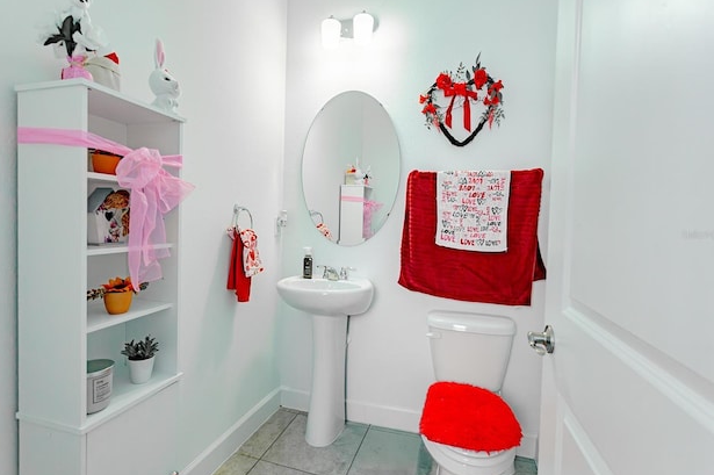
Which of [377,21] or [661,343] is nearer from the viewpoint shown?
[661,343]

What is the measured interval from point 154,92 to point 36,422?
3.41ft

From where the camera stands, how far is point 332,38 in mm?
2149

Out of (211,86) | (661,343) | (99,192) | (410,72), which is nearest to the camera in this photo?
(661,343)

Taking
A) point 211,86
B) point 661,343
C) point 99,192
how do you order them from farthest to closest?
1. point 211,86
2. point 99,192
3. point 661,343

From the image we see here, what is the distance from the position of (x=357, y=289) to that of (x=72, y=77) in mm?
1409

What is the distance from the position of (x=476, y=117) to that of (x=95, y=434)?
204 cm

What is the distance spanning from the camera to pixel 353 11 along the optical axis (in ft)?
7.21

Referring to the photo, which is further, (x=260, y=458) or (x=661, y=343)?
(x=260, y=458)

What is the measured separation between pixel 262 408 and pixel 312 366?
38 cm

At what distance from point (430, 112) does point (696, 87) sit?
1.76 meters

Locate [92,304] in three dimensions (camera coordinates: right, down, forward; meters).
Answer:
(-0.87, 0.22, 1.23)

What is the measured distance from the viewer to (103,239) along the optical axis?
1.12 meters

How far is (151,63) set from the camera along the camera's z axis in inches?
54.7

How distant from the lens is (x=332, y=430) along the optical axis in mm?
2057

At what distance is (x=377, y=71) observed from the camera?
216 centimetres

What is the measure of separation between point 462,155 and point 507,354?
1053 millimetres

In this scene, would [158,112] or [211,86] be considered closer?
[158,112]

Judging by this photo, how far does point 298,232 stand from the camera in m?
2.35

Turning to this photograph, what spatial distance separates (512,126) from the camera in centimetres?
196

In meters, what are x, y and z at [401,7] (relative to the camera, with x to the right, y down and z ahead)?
(0.25, -1.29, 2.11)

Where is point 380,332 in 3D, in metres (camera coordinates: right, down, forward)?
(0.13, 0.56, 2.21)

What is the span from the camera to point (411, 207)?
2.03 m
